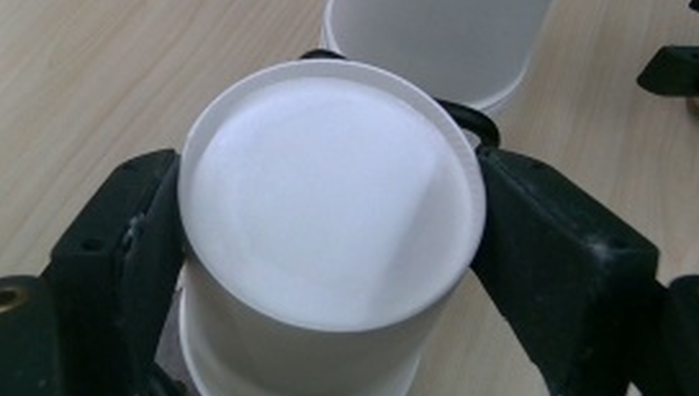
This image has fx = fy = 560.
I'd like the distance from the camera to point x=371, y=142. 9.8 centimeters.
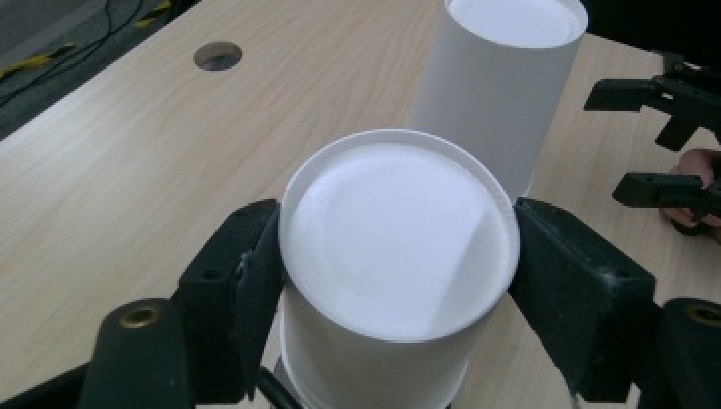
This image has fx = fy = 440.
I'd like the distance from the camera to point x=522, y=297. 9.4 centimeters.
